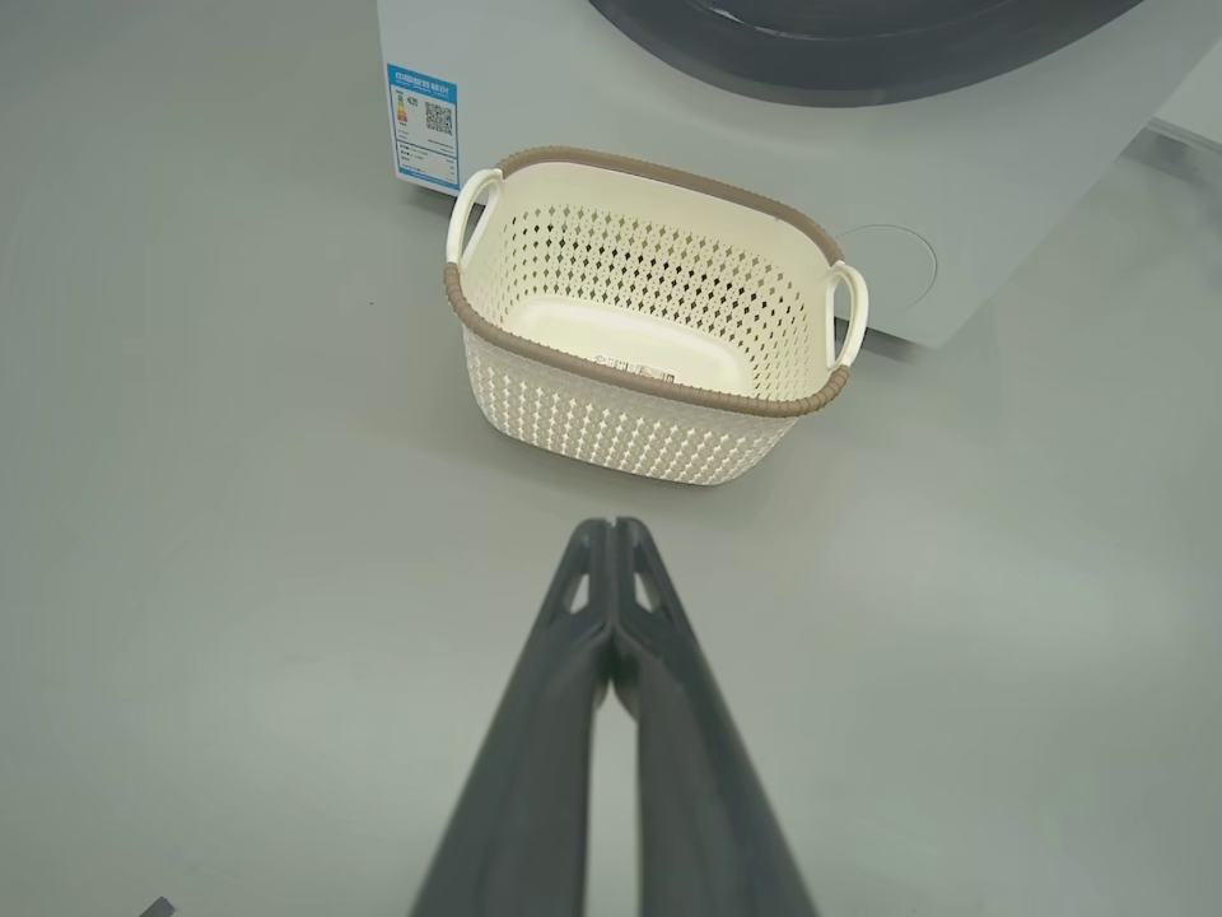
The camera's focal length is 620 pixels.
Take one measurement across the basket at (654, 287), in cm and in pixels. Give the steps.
Real size: about 24.7 cm
Endpoints: (607, 467), (684, 174)
Apparent size = sqrt((684 - 607)^2 + (467 - 174)^2) = 303 px
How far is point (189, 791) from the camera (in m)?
0.35
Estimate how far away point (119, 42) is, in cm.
72.8
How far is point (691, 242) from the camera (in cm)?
53.8
